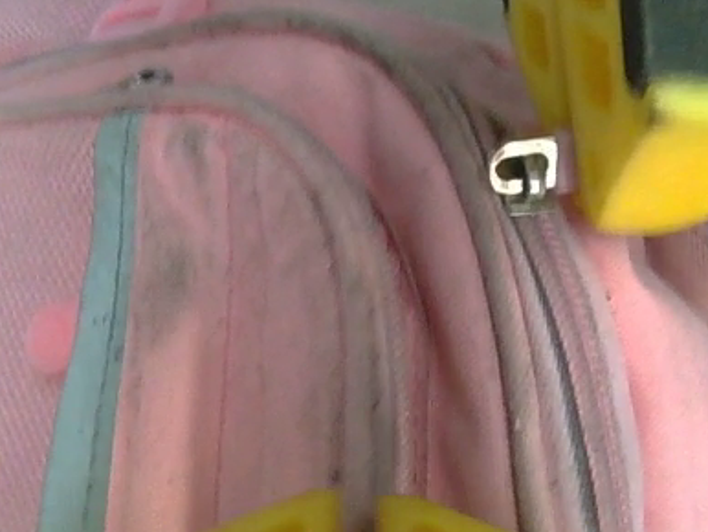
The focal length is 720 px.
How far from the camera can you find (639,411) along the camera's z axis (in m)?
0.108

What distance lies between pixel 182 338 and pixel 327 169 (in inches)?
1.52

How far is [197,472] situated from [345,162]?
0.192ft

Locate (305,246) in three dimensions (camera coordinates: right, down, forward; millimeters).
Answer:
(-8, -3, 120)

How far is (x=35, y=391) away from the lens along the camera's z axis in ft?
0.447

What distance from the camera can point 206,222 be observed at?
0.426 feet

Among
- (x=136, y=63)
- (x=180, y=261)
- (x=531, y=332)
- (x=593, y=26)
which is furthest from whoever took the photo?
(x=136, y=63)

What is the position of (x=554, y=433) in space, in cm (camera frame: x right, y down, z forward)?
(2.9, 2.4, 10.3)

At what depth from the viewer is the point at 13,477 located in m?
0.134

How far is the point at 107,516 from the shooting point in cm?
12.2

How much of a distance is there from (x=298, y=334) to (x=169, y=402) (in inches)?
1.04

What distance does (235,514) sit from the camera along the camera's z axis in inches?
4.54

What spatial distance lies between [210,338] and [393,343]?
3.5cm

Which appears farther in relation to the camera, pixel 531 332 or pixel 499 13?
pixel 499 13

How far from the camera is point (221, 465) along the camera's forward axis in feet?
0.391

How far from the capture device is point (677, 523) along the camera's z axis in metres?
0.107

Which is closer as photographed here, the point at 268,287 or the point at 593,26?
the point at 593,26

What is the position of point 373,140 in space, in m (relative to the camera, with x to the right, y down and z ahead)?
(0.003, -0.022, 0.128)

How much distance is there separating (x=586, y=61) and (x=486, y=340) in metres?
0.041

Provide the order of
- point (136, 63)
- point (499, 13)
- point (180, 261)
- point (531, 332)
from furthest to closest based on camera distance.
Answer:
point (499, 13)
point (136, 63)
point (180, 261)
point (531, 332)

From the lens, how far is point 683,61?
0.074 m

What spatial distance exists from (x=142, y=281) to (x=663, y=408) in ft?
0.296

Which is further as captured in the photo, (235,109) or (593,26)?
(235,109)
